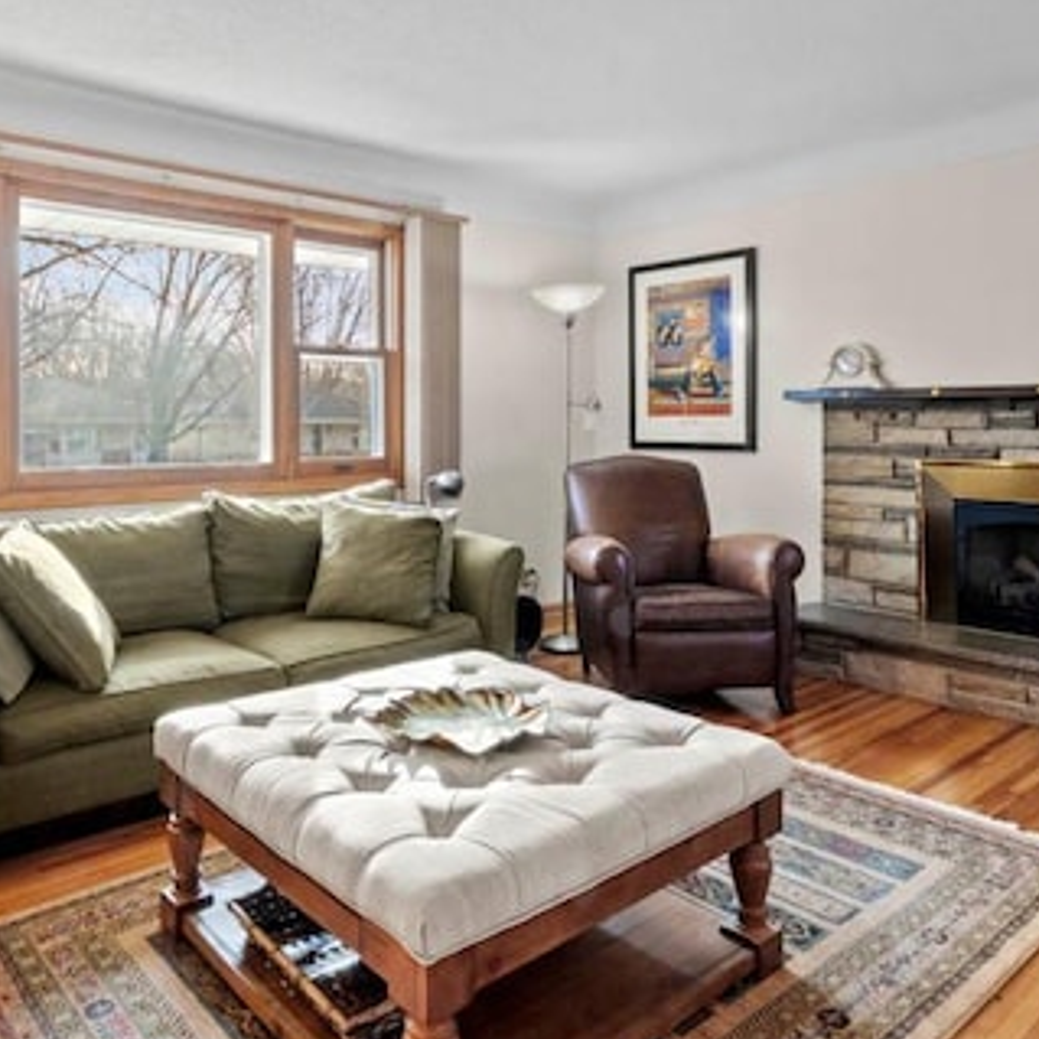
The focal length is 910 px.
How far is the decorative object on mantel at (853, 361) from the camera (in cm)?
415.6
